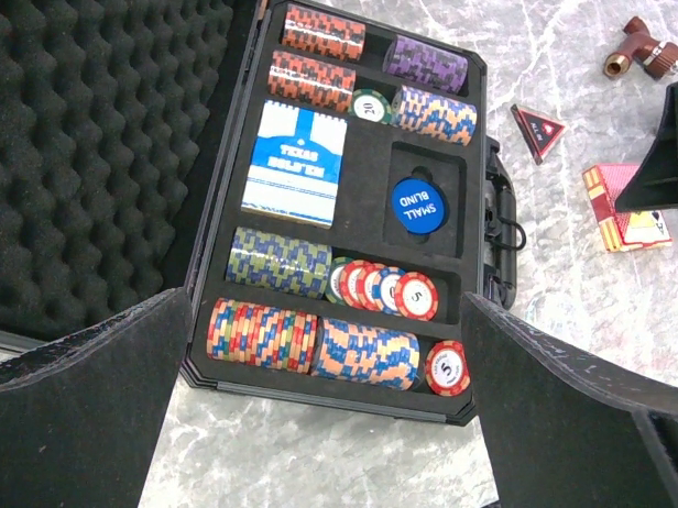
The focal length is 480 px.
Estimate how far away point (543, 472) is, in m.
0.09
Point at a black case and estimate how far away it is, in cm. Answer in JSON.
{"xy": [368, 217], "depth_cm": 35.9}
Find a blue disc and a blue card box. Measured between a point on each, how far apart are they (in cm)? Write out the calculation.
Blue disc: at (418, 205), depth ≈ 39.4 cm
Blue card box: at (295, 162), depth ≈ 34.9 cm
Offset across the image ≈ 10.1 cm
Depth offset = 39.4 − 34.9 = 4.5 cm
Total distance = √(offset across the image² + depth offset²) = √(10.1² + 4.5²) = 11.1 cm
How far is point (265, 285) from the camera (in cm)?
31.8
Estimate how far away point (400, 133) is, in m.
0.39
